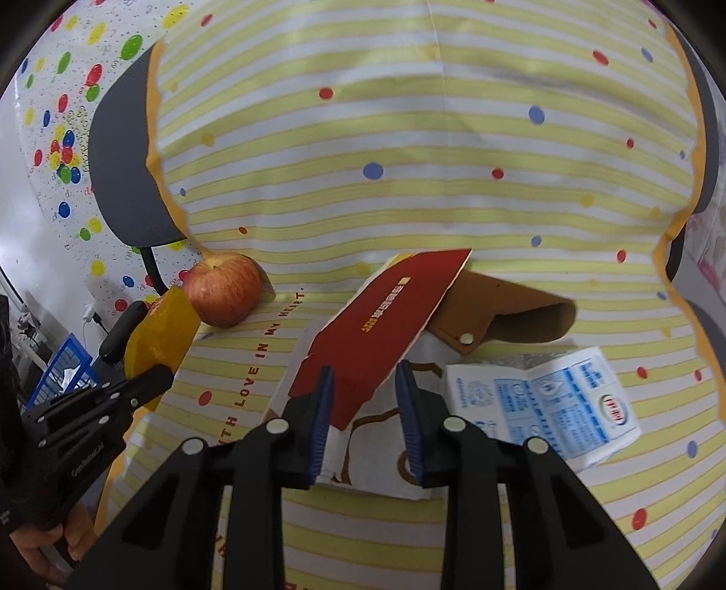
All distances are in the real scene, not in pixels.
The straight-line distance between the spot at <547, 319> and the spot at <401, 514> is 0.121 m.
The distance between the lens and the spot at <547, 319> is 0.114 m.
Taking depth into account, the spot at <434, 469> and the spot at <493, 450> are 0.018 m apart.
